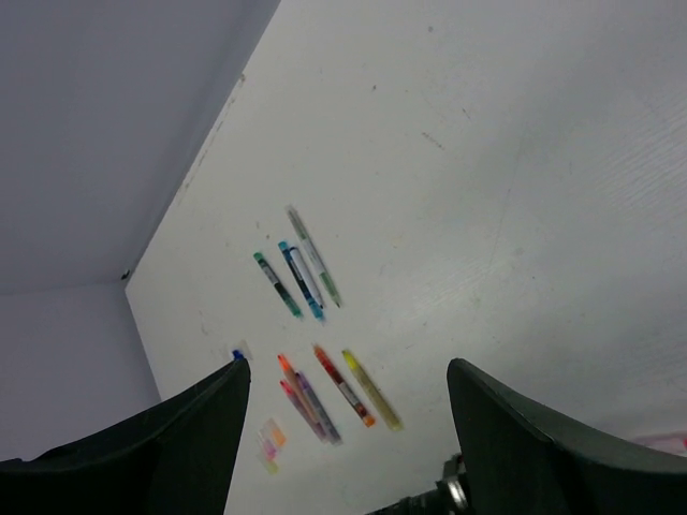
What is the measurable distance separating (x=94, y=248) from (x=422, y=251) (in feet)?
2.394

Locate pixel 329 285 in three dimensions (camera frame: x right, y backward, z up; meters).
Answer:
(-0.027, -0.505, -0.026)

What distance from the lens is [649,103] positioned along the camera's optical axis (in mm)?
267

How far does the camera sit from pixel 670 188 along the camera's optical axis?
267 mm

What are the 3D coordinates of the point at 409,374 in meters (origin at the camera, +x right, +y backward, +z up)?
(0.060, -0.440, -0.115)

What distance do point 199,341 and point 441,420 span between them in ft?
1.674

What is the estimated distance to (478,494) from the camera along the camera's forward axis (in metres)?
0.113

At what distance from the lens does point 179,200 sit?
0.737 m

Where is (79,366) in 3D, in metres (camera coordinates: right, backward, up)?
(-0.564, -0.865, -0.212)

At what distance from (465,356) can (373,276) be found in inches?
5.01

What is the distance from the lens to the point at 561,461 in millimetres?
70

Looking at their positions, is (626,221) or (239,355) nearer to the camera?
(626,221)

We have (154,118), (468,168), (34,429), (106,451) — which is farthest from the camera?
(34,429)

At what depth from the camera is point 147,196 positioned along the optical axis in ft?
2.547

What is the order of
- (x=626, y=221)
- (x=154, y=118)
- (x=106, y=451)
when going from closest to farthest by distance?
(x=106, y=451), (x=626, y=221), (x=154, y=118)

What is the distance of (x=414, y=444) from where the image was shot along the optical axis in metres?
0.450

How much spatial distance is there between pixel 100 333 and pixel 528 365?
0.904 meters

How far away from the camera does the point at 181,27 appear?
51.0 centimetres

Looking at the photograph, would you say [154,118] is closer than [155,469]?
No

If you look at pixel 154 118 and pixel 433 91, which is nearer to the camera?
pixel 433 91

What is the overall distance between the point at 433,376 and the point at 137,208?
0.649 m

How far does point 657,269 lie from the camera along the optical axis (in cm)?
27.8

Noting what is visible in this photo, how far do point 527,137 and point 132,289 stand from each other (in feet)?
3.036
